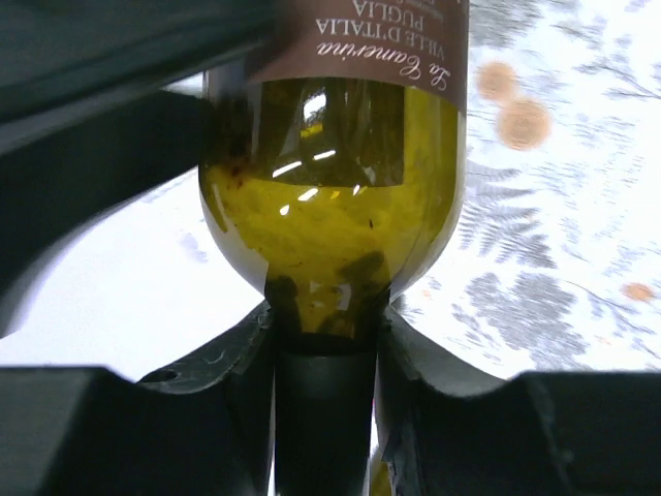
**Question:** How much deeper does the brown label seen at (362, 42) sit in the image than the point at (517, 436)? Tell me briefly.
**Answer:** About 4.2 centimetres further away.

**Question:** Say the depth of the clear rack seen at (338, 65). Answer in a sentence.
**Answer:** This image doesn't seem to have a clear rack in it.

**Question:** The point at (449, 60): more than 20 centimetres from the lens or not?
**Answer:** No

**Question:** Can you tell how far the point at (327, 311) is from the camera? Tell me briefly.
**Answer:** Roughly 10.3 centimetres.

